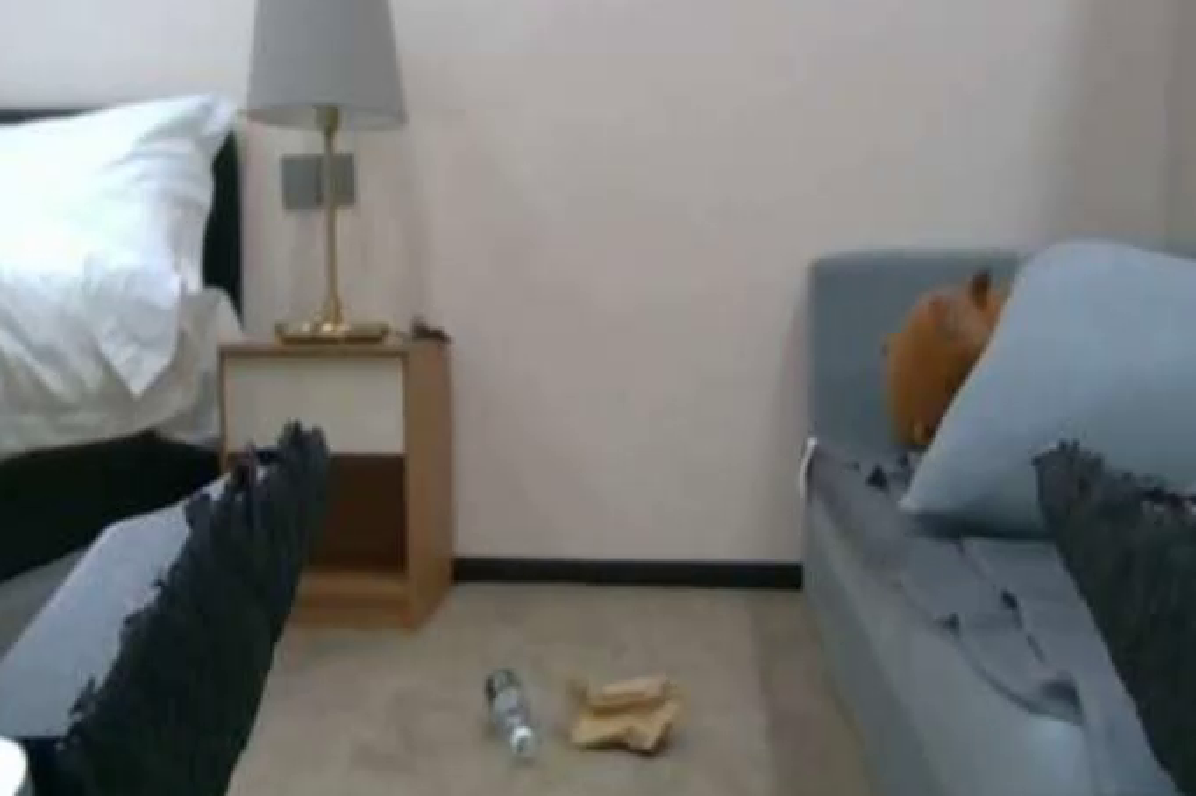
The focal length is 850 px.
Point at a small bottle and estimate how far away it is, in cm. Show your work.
Pixel: (504, 693)
Edge pixels: (496, 670), (526, 760)
Span in pixels = √((526 − 496)² + (760 − 670)²) = 95 px
Physical span ≈ 13.6 cm
Depth = focal length × physical span / span in pixels = 850 × 13.6 / 95 = 121.7 cm
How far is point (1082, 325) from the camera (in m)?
0.924
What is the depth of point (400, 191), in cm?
199.4
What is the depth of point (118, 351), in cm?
139.8
